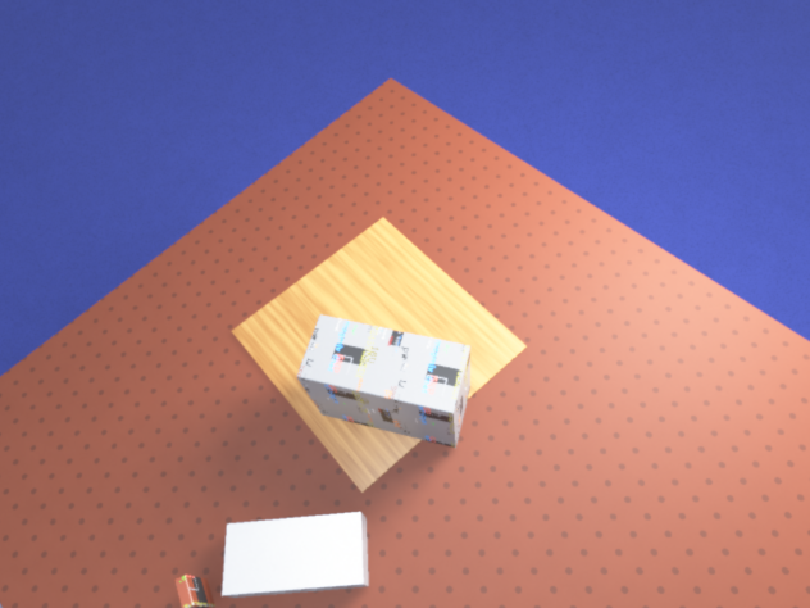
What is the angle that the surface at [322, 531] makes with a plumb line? 90°.
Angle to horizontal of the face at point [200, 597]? 90°.
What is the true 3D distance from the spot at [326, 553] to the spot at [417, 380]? 19.3 centimetres.
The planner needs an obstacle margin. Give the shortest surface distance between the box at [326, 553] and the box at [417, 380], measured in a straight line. 9.5 centimetres.
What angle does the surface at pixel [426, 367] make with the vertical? 90°.
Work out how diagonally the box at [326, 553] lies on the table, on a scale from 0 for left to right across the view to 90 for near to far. 4°.
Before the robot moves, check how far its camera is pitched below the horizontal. 60°.
